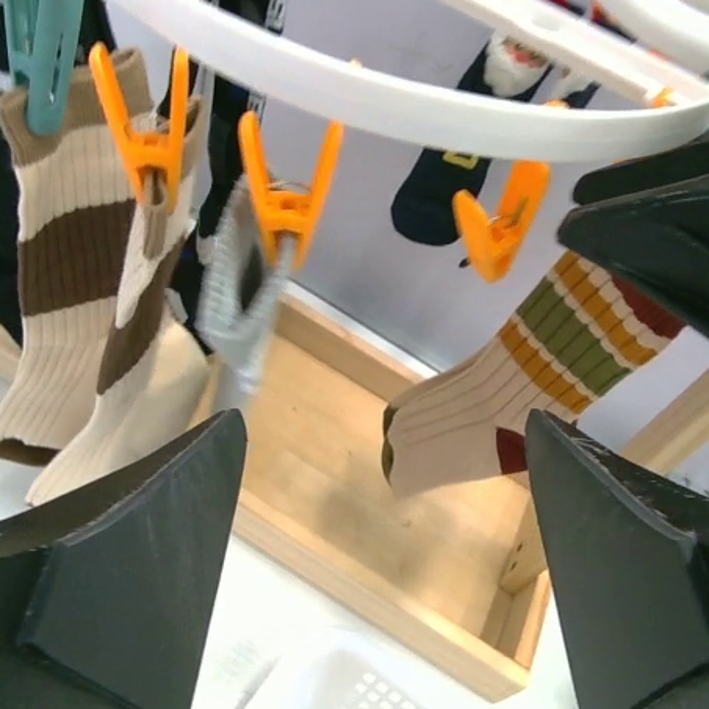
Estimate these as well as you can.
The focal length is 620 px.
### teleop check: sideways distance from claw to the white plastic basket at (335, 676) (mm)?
35 millimetres to the left

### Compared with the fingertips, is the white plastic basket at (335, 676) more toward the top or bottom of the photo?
bottom

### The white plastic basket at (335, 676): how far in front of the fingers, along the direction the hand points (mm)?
about 10 millimetres

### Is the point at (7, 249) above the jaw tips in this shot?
yes

